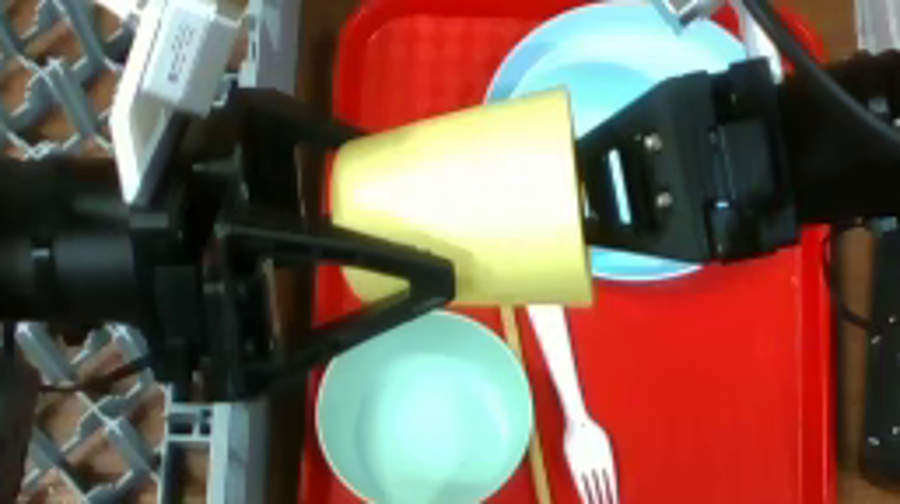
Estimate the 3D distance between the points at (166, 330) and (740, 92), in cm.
20.5
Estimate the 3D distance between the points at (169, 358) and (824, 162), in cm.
23.2
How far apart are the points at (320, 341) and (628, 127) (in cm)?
13.9
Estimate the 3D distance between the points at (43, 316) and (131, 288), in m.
0.036
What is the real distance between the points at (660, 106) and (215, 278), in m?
0.172
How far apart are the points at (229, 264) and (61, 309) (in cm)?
8.3
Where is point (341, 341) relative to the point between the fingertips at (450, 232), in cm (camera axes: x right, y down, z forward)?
-3.5, 3.8, -3.4
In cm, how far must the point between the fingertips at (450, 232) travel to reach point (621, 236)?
6.5
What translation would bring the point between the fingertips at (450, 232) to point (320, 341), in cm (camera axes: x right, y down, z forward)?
-4.1, 3.8, -3.7
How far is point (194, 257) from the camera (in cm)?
55.3
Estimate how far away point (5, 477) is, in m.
0.539
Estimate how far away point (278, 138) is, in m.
0.582
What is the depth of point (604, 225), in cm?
57.7
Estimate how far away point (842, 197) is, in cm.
55.8
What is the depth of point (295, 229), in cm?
50.2
